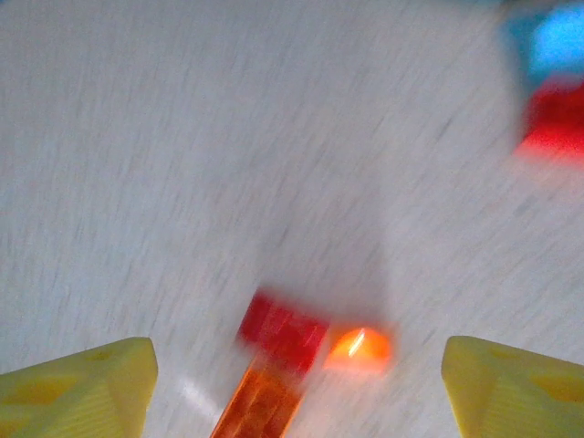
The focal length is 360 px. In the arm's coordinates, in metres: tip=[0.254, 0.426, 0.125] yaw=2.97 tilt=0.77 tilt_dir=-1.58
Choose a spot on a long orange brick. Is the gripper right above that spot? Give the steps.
Long orange brick: pixel (260, 406)
Where the gripper would land: (327, 344)
Offset right in the image ≈ -0.034 m
Offset up in the image ≈ -0.029 m
Image right, in the arm's axes = (cos(yaw), sin(yaw)) = (cos(2.97), sin(2.97)) = (-0.985, 0.171)
Image up, in the arm's axes = (-sin(yaw), cos(yaw)) = (-0.171, -0.985)
Move = offset right × image right + offset up × image up = -0.034 × (-0.985, 0.171) + (-0.029) × (-0.171, -0.985) = (0.038, 0.023) m
New position = tip + move = (0.254, 0.426) + (0.038, 0.023) = (0.292, 0.449) m
Length of the move = √(0.038² + 0.023²) = 0.044 m
Lined up (within 0.02 m)? 0.044 ≥ 0.02, so no
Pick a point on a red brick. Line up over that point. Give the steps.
Red brick: pixel (283, 330)
Where the gripper would land: (327, 344)
Offset right in the image ≈ -0.023 m
Offset up in the image ≈ 0.007 m
Image right, in the arm's axes = (cos(yaw), sin(yaw)) = (cos(2.97), sin(2.97)) = (-0.985, 0.171)
Image up, in the arm's axes = (-sin(yaw), cos(yaw)) = (-0.171, -0.985)
Move = offset right × image right + offset up × image up = -0.023 × (-0.985, 0.171) + 0.007 × (-0.171, -0.985) = (0.021, -0.011) m
New position = tip + move = (0.254, 0.426) + (0.021, -0.011) = (0.275, 0.415) m
Length of the move = √(0.021² + (-0.011)²) = 0.024 m
Lined up already (within 0.02 m)? 0.024 ≥ 0.02, so no
